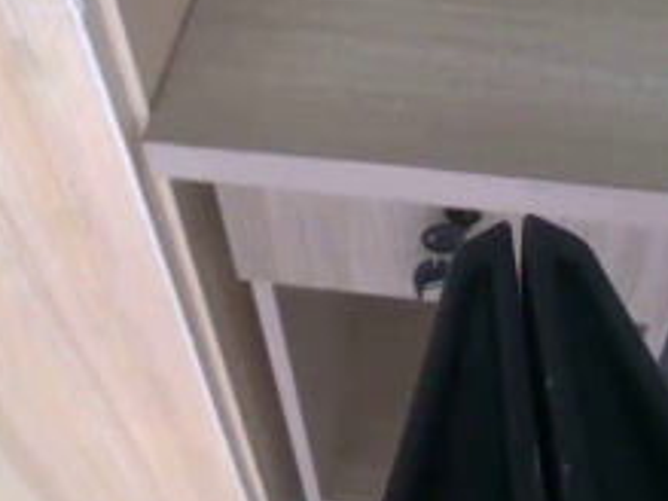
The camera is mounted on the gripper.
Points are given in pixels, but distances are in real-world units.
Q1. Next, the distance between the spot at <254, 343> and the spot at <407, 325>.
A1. It comes to 35.5 centimeters.

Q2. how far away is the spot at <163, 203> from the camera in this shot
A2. Looks like 64.1 centimeters.

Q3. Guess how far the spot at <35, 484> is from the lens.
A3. Close to 100.5 centimeters.

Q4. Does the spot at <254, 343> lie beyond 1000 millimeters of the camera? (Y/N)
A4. N

